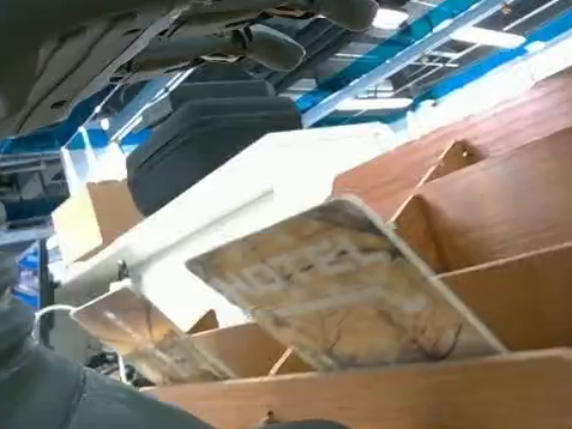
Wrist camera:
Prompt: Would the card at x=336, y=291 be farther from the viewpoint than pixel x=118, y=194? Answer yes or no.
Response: No

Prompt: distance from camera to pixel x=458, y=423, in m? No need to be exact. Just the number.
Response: 0.10

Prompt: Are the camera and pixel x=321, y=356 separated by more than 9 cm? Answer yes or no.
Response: Yes

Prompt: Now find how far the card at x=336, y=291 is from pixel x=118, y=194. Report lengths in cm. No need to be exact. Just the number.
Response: 96

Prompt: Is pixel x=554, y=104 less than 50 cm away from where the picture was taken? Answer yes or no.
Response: Yes

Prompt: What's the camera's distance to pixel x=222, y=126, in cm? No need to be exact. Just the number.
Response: 73

